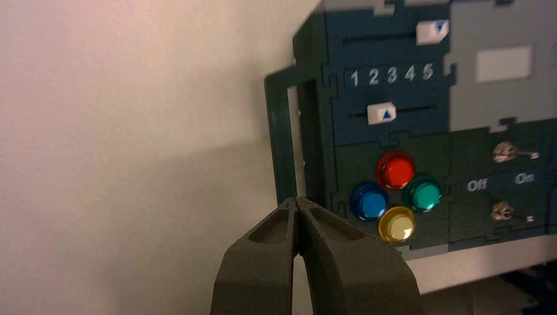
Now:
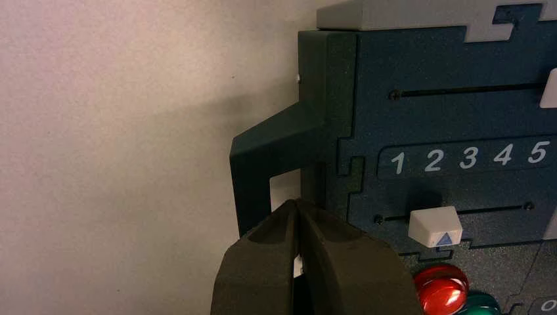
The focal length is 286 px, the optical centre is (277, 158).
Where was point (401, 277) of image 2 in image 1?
on the gripper
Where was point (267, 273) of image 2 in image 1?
on the gripper
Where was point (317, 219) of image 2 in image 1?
on the gripper
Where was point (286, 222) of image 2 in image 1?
on the gripper
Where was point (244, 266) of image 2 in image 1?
on the gripper
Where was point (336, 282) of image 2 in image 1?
on the gripper
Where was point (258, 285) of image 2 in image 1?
on the gripper
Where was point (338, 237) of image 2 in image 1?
on the gripper
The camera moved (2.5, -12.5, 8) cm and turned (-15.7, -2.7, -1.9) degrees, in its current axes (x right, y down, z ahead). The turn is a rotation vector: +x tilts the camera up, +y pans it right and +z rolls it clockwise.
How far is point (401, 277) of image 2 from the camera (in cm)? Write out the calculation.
In image 1: it moves with the camera, so can't triangulate
Estimated depth ≈ 7.0 cm
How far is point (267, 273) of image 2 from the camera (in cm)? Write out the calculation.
In image 1: it moves with the camera, so can't triangulate
Estimated depth ≈ 7.1 cm
